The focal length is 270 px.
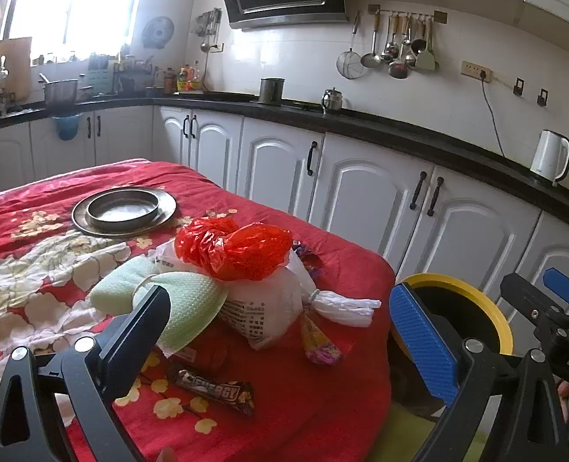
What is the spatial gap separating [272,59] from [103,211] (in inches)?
59.82

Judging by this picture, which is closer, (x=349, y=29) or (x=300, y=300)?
(x=300, y=300)

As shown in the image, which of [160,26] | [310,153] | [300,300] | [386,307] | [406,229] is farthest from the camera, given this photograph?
[160,26]

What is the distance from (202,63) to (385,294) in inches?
86.10

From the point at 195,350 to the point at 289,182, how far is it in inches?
34.65

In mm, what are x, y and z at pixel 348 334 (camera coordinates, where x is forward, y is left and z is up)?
(268, -69, -111)

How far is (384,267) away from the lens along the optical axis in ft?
1.375

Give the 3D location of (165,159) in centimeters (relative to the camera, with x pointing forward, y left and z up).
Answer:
(149.1, 72.7, 43.5)

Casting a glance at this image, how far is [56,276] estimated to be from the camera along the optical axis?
0.227m

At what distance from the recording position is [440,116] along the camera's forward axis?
104.6 centimetres

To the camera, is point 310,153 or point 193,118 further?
point 193,118

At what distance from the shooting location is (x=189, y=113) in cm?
125.0

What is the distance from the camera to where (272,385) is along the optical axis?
8.01 inches

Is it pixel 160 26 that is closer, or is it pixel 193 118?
pixel 193 118

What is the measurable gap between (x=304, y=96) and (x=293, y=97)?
0.081 meters

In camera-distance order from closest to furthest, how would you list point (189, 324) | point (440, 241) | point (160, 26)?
1. point (189, 324)
2. point (440, 241)
3. point (160, 26)

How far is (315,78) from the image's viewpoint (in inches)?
53.15

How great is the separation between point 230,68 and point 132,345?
2041 millimetres

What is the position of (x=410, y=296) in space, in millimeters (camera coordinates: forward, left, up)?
(97, -51, -27)

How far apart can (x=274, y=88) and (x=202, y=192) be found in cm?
101.2

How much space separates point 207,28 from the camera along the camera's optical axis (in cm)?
164.2

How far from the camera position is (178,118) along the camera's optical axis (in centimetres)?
131.4

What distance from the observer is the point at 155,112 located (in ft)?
4.678
